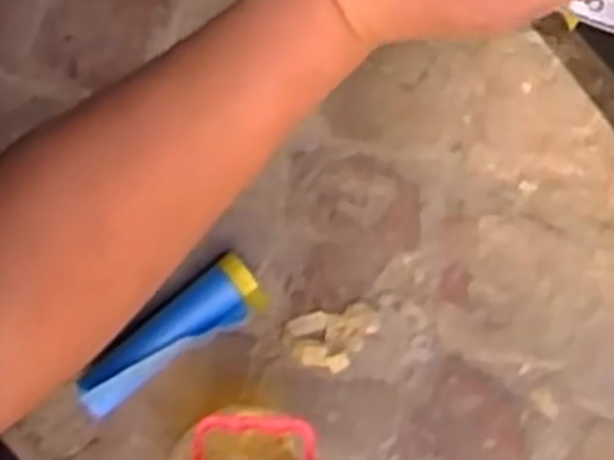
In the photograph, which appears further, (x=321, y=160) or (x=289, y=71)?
(x=321, y=160)

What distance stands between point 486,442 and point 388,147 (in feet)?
0.81

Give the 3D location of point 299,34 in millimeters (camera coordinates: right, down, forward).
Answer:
(-3, -85, 423)

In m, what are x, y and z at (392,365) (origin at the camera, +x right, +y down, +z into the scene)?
(0.066, 0.106, 0.780)

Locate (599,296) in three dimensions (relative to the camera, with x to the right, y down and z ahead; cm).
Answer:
(23.0, 5.2, 80.5)

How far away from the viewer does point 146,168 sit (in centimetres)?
40.2

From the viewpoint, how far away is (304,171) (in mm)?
815

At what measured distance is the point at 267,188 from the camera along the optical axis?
811 mm

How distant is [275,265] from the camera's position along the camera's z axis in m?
0.81

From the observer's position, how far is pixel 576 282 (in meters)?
0.81

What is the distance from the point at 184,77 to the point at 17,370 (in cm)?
14.1

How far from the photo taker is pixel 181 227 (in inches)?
16.14

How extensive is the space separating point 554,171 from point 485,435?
22.3cm

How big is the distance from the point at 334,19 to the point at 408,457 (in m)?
0.44

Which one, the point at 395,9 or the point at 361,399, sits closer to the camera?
the point at 395,9

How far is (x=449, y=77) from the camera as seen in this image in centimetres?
83.8

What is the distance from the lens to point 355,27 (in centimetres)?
43.5

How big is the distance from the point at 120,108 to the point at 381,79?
1.453 ft

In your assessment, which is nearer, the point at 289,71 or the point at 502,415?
the point at 289,71

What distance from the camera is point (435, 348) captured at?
2.596 ft

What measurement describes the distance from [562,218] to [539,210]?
19mm
